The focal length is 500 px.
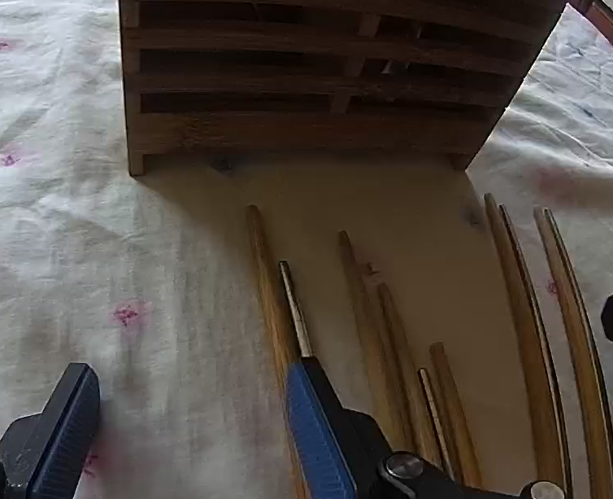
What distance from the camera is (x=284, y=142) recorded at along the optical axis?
168mm

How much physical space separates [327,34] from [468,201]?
0.09m

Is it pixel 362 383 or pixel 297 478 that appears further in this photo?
pixel 362 383

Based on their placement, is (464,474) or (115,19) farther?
(115,19)

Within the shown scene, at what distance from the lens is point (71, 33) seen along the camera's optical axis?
0.628ft

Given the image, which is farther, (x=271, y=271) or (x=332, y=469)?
(x=271, y=271)

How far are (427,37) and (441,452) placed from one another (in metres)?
0.12

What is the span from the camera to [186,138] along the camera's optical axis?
0.15 m

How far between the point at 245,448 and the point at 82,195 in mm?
92

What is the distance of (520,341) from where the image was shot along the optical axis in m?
0.16

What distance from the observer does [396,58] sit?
5.77 inches

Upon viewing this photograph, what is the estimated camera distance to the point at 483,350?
6.17 inches

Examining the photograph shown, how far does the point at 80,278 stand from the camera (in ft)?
0.43

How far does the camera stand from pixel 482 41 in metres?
0.15

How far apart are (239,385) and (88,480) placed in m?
0.05

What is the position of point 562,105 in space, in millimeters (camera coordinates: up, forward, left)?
(84, 270, -161)

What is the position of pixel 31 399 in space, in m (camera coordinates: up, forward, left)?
(-0.039, 0.108, 0.067)

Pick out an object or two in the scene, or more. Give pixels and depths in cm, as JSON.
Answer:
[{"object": "rack", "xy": [332, 14], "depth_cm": 12.8}]
